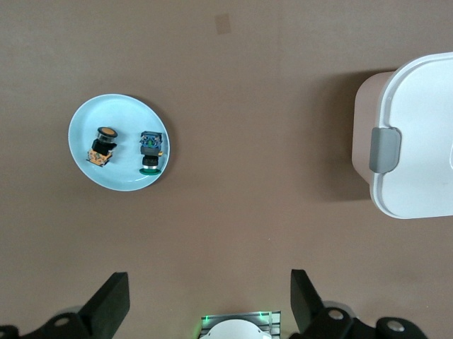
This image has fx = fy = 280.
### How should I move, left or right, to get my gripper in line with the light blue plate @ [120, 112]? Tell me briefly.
The answer is left.

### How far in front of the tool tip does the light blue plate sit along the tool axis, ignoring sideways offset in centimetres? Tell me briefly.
That'd be 34.8 centimetres.

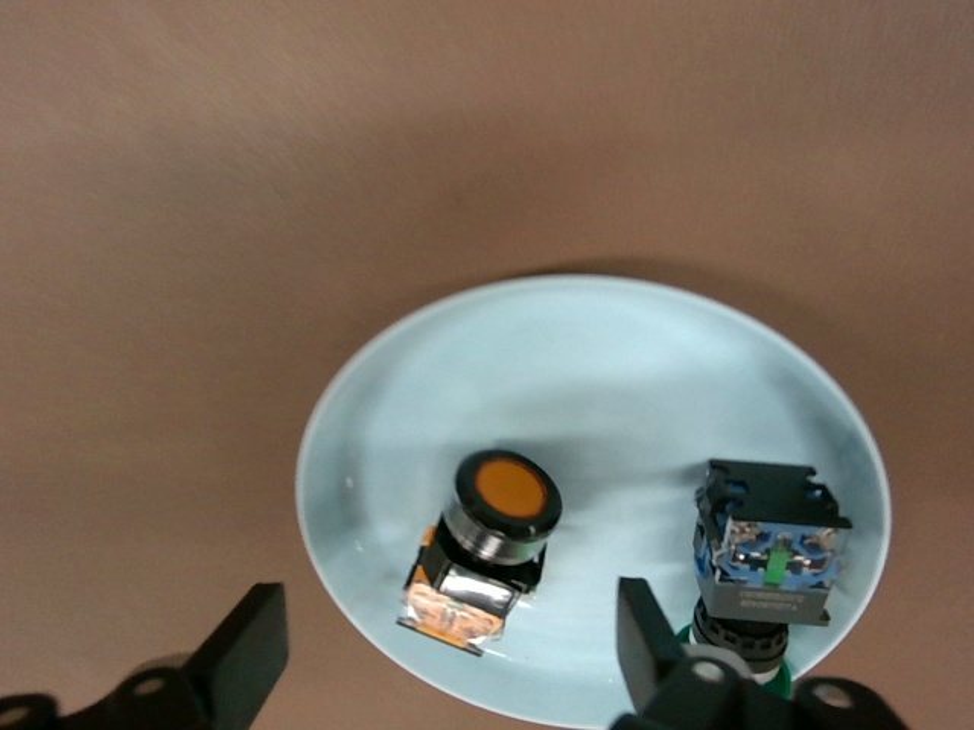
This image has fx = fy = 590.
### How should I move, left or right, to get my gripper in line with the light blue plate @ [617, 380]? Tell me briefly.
The answer is right.

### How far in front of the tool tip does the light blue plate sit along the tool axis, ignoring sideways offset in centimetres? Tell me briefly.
That'd be 1.4 centimetres.

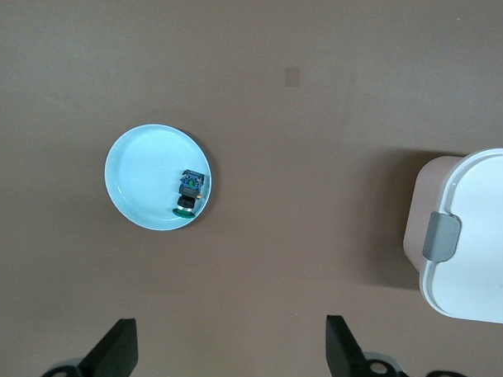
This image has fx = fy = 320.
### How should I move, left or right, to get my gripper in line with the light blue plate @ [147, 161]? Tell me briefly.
The answer is left.

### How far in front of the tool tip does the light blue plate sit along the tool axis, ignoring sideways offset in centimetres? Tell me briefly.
That'd be 39.9 centimetres.

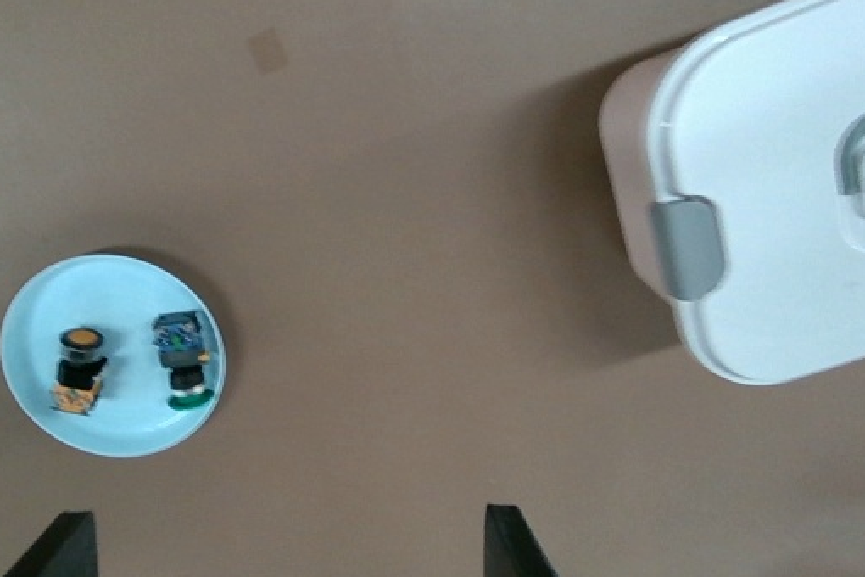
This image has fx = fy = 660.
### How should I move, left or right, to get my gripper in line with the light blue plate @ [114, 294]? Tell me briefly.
The answer is left.

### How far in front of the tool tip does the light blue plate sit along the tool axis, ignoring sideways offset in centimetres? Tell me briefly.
That'd be 38.6 centimetres.

